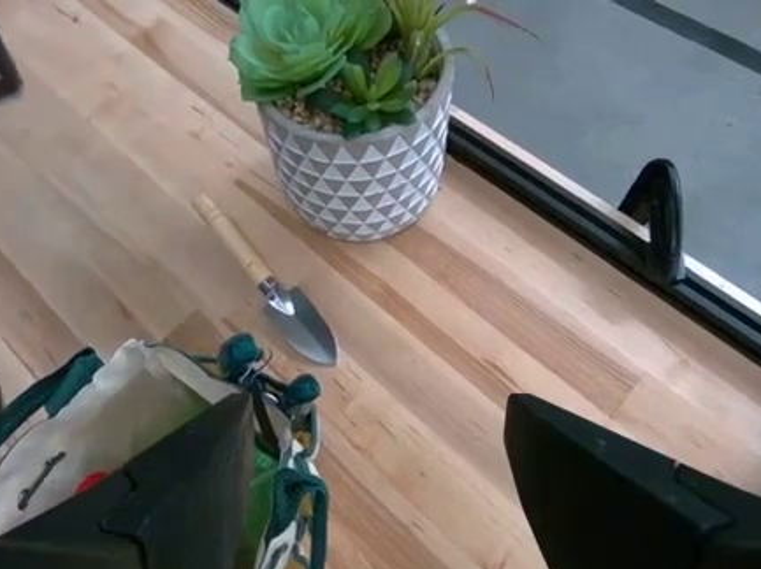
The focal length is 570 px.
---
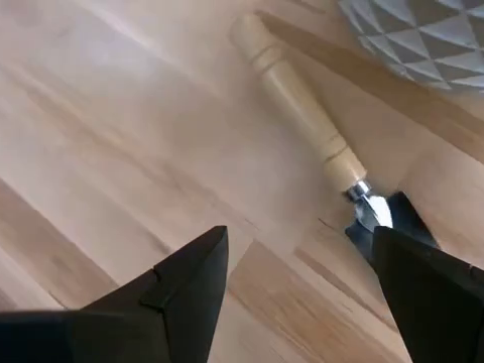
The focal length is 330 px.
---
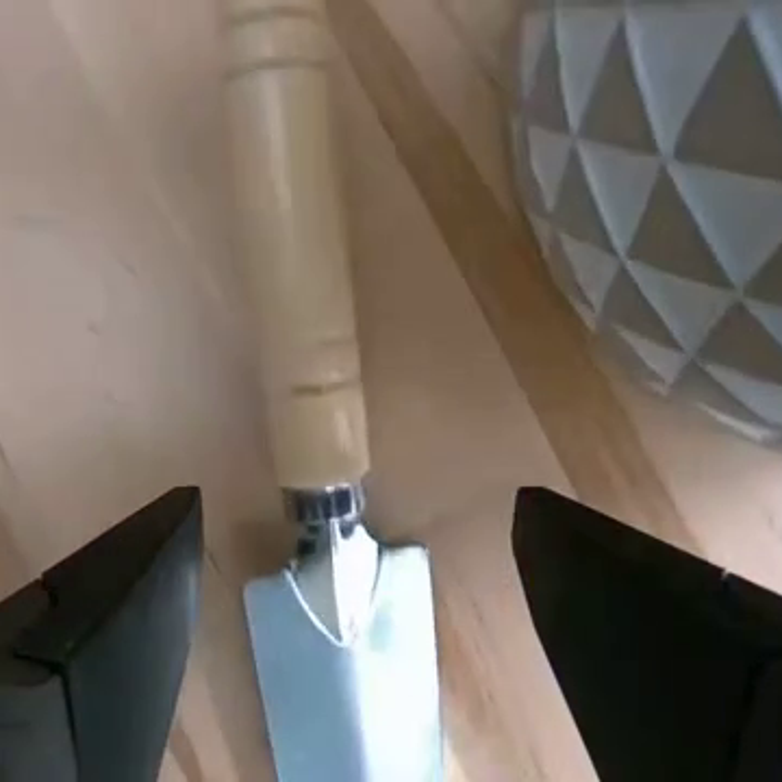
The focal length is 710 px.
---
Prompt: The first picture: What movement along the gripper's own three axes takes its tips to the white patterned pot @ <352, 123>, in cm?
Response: left 0.1 cm, up 4.4 cm, forward 26.1 cm

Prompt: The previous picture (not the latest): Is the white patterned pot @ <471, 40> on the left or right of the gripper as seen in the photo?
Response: right

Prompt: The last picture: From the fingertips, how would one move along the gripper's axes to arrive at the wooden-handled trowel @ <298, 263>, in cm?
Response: left 1.1 cm, up 3.5 cm, forward 2.0 cm

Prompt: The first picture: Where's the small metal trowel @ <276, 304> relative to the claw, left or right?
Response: left

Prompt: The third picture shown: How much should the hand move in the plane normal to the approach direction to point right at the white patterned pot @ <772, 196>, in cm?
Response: right 3.5 cm, up 5.0 cm

